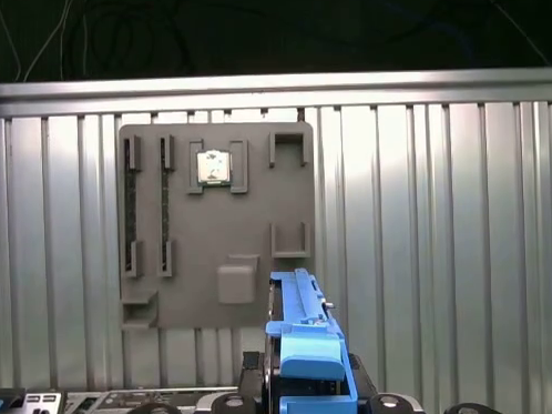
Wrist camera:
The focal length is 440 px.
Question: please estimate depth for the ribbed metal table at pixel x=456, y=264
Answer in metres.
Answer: 0.481

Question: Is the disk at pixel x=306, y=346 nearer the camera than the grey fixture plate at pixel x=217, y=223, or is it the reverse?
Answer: disk

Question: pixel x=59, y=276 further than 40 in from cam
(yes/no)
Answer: no

